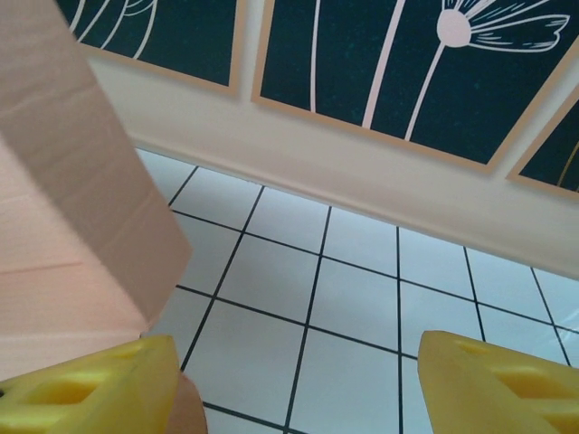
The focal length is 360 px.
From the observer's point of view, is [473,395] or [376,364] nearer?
[473,395]

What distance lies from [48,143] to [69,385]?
0.204 ft

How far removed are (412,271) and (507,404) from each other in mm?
414

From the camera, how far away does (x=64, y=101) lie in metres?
0.10

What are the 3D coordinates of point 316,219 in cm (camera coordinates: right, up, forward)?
(3.7, 0.2, 48.6)

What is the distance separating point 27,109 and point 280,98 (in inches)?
15.64

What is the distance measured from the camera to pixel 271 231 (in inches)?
17.80

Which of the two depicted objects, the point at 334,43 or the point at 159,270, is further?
the point at 334,43

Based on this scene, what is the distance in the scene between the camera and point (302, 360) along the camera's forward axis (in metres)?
0.34

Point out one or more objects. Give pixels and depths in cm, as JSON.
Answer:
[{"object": "paper box", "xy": [62, 181], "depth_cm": 9.7}]

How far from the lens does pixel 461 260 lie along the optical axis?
48.6 cm

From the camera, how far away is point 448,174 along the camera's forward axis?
0.48 metres

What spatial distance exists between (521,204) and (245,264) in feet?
1.25

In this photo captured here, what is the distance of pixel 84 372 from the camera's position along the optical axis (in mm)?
71

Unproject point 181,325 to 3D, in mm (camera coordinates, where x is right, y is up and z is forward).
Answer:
(-103, -100, 339)

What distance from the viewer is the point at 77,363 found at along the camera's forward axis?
0.07 m

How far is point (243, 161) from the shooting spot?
0.53 m

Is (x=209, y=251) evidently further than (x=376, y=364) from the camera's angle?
Yes
